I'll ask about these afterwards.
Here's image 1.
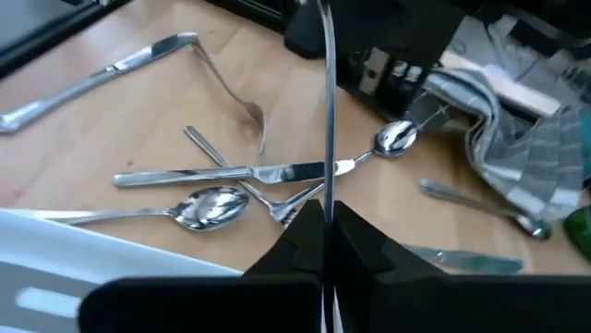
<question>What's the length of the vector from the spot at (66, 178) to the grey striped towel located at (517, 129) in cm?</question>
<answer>57.8</answer>
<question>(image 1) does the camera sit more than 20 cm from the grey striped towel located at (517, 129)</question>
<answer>yes</answer>
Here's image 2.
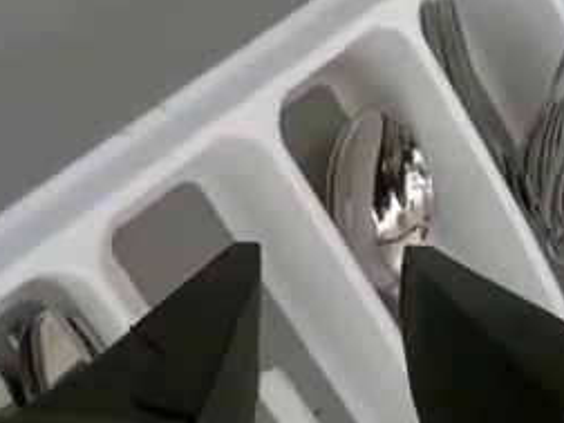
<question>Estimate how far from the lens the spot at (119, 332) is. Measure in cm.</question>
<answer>18.2</answer>
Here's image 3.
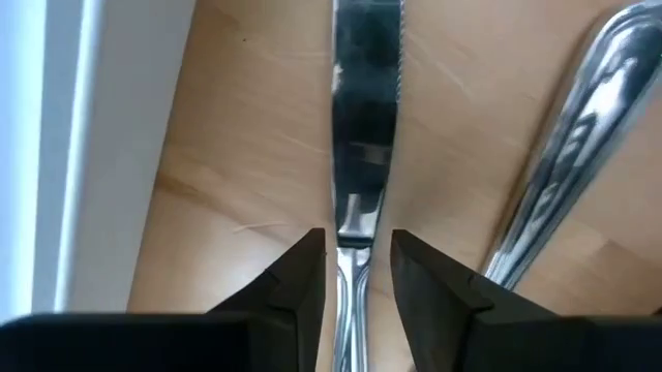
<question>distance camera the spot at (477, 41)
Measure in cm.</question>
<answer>8.9</answer>
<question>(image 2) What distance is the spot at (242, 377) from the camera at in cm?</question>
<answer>8.5</answer>
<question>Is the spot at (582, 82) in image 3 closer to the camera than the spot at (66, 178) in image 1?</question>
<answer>yes</answer>
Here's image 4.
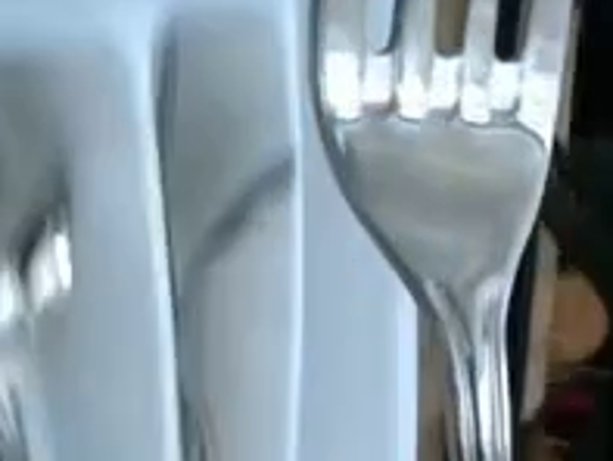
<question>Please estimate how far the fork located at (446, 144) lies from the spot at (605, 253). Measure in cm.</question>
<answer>38.9</answer>
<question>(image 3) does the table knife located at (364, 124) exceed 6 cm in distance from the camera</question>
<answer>yes</answer>
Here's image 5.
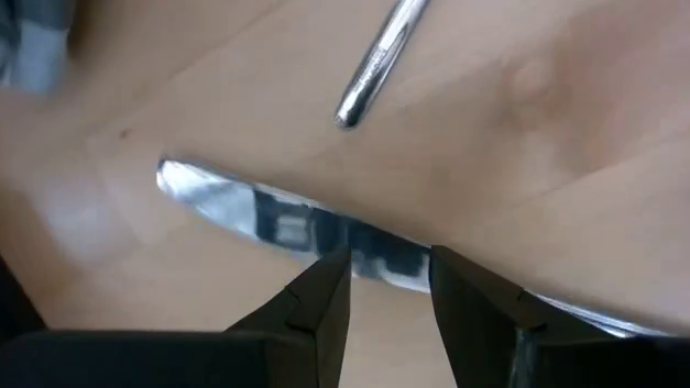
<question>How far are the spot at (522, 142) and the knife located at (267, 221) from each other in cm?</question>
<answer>9.2</answer>
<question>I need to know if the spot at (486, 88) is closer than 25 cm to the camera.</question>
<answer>yes</answer>
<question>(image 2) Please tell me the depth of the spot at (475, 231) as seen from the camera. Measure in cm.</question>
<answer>24.9</answer>
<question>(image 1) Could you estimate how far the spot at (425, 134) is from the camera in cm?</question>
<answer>41.7</answer>
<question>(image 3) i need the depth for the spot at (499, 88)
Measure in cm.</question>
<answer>9.3</answer>
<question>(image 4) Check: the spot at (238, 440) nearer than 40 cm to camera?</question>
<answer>yes</answer>
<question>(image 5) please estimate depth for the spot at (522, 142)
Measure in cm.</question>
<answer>11.5</answer>
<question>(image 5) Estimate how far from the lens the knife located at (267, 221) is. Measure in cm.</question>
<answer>13.2</answer>
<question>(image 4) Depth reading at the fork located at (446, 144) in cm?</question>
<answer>10.3</answer>
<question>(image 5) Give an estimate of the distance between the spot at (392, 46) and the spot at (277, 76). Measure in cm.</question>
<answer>4.0</answer>
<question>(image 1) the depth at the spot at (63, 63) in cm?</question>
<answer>30.3</answer>
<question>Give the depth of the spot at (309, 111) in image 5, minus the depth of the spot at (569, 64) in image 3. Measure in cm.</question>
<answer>3.5</answer>
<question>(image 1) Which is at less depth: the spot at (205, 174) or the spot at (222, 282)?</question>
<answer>spot at (222, 282)</answer>
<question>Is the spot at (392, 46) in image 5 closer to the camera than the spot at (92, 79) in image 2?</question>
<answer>yes</answer>
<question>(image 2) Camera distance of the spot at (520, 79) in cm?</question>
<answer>26.9</answer>
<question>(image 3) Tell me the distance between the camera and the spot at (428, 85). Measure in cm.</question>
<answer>9.5</answer>
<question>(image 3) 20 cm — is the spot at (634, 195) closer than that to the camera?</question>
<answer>yes</answer>
